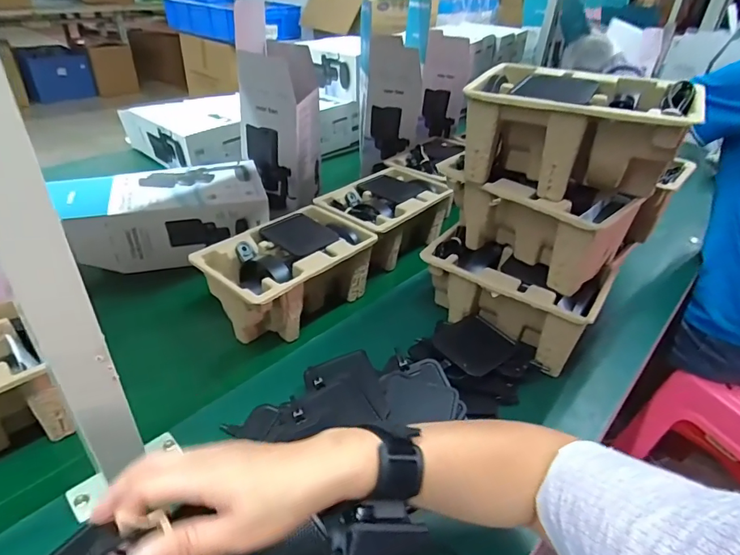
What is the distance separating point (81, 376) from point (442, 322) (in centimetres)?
42.0

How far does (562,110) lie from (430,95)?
28.96 inches

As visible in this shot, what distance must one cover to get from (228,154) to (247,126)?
0.751ft

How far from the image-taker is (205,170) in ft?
2.598

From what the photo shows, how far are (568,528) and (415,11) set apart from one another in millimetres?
1166

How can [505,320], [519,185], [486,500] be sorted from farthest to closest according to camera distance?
[505,320]
[519,185]
[486,500]

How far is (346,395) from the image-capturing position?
501 mm

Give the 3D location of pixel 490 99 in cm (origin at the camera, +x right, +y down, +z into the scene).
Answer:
(12.8, -18.9, 48.1)

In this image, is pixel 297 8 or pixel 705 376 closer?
pixel 705 376

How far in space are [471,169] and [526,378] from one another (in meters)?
0.268

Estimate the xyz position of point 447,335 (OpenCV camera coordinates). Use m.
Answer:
(0.101, 0.076, 0.590)

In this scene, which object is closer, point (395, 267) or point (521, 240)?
point (521, 240)

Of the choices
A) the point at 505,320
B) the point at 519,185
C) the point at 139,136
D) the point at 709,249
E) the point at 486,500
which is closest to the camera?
the point at 486,500

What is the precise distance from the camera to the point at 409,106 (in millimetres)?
974

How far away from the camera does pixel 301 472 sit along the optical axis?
0.274m

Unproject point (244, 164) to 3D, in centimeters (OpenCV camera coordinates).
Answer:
(-22.7, -20.5, 82.0)

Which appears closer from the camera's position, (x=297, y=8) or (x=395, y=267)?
(x=395, y=267)

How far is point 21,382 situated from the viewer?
425mm

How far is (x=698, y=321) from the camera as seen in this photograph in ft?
2.829

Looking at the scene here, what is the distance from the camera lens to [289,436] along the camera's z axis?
0.468 m

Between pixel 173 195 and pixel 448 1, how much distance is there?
2388mm

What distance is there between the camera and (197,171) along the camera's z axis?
78.4 cm

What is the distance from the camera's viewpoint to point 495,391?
545 mm
